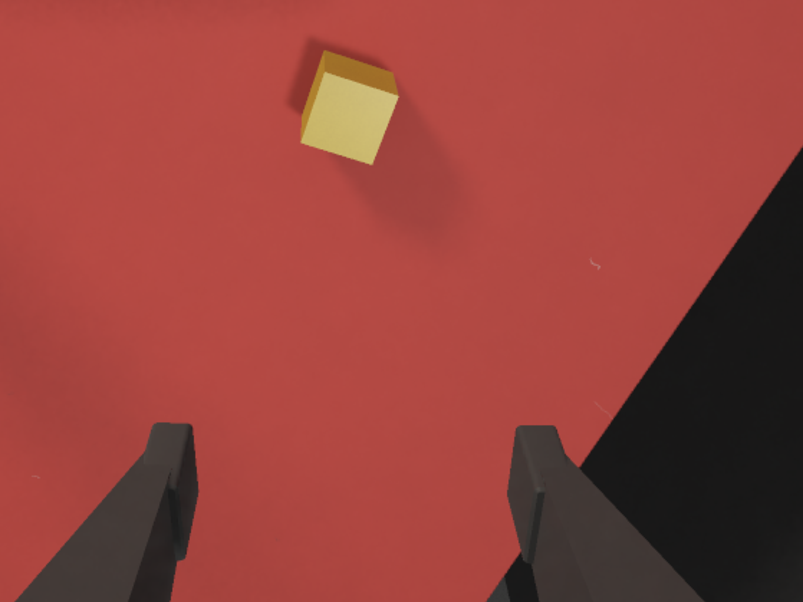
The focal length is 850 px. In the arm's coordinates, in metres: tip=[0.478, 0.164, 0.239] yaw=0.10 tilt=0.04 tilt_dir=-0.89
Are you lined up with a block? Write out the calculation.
Block: at (348, 108)
Where the gripper would land: (334, 109)
Gap right in the picture ~ 0.005 m
Gap up in the picture ~ 0.000 m
Picture right, in the arm's axes = (cos(yaw), sin(yaw)) = (cos(0.10), sin(0.10)) = (0.995, 0.100)
Picture up, in the arm's axes = (-sin(yaw), cos(yaw)) = (-0.100, 0.995)
Move = gap right * picture right + gap up * picture up = 0.005 * (0.995, 0.100) + 0.000 * (-0.100, 0.995) = (0.005, 0.001) m
Goal = tip + move = (0.478, 0.164) + (0.005, 0.001) = (0.483, 0.165) m
Distance to move = sqrt(0.005**2 + 0.001**2) = 0.005 m
Lined up (within 0.02 m)? 0.005 < 0.02, so yes
